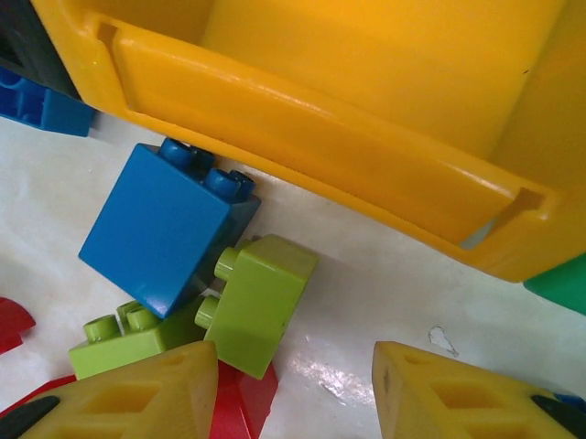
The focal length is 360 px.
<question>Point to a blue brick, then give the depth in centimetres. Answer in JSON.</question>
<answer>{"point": [165, 229], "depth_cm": 9.8}</answer>
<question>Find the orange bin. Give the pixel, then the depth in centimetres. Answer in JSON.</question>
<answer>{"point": [302, 119], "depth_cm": 7.6}</answer>
